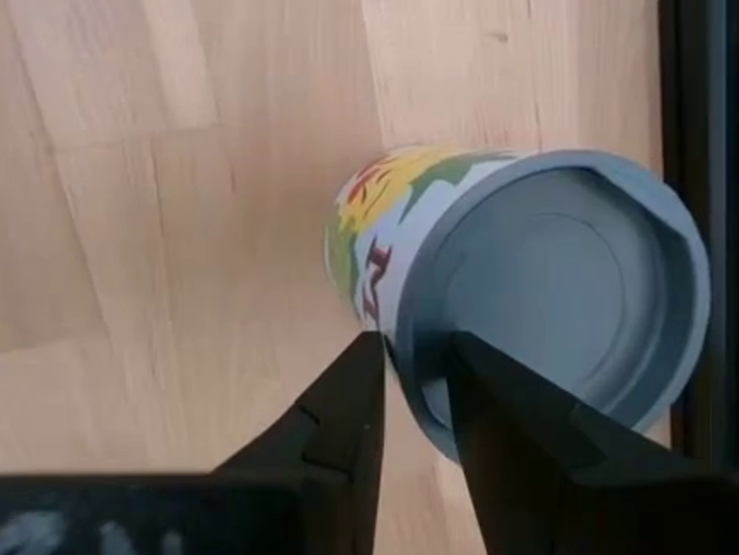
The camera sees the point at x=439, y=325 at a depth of 0.106 metres.
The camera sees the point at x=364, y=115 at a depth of 0.167 metres.
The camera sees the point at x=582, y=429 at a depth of 0.069 metres.
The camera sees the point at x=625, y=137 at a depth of 0.188 metres.
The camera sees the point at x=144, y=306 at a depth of 0.165 metres.
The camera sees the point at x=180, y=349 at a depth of 0.170 metres.
